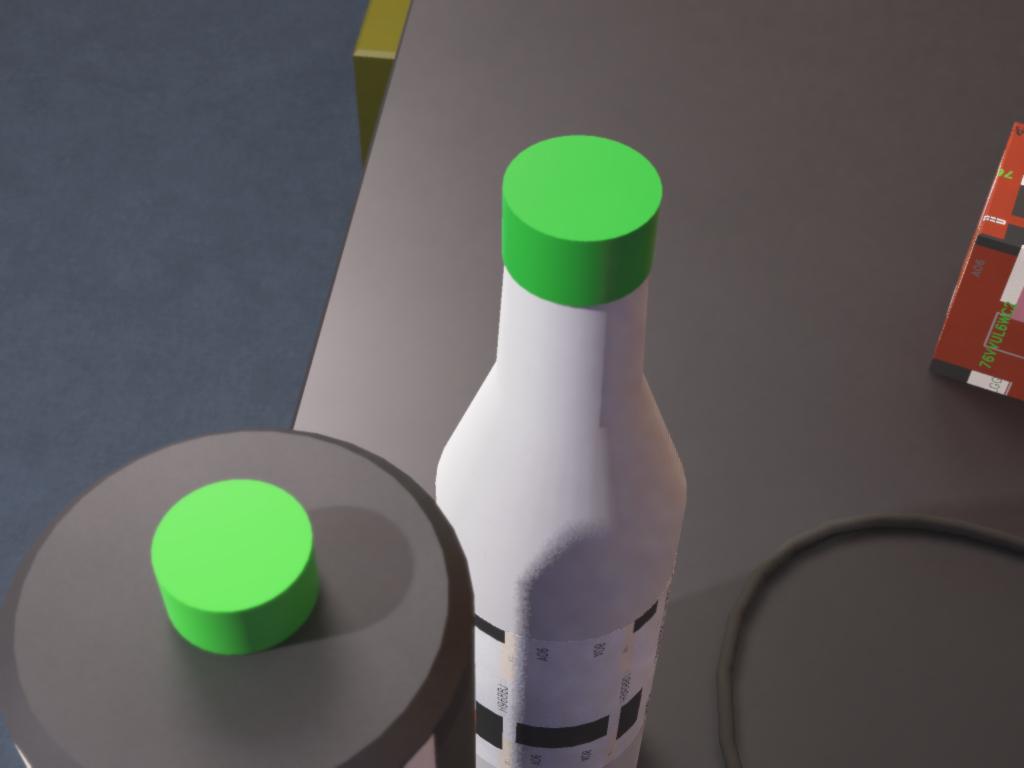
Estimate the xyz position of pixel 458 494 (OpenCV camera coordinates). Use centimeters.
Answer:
(-1.2, 2.5, 31.7)

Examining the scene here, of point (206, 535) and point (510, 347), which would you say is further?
point (510, 347)

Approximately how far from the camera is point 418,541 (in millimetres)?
221

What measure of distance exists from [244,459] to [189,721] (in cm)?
4.8

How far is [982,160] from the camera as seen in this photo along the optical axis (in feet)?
2.051

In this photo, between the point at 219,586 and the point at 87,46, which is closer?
the point at 219,586

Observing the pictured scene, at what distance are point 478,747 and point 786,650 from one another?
0.409 ft

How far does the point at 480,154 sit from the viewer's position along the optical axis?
62.2 cm

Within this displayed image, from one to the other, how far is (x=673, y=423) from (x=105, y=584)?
13.06 inches

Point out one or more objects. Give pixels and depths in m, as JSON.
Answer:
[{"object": "bottle", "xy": [568, 469], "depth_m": 0.296}]

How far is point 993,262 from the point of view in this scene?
0.492 m

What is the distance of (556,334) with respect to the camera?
0.271 metres

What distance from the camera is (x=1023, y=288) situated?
0.494 meters

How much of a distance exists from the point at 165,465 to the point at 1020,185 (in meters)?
0.374

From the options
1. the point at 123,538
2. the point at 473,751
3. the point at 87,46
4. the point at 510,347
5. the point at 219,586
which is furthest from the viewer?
the point at 87,46

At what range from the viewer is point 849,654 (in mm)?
459

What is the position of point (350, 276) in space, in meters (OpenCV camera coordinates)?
(-0.066, -0.044, 0.571)

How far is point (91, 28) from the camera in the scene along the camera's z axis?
81.40 inches
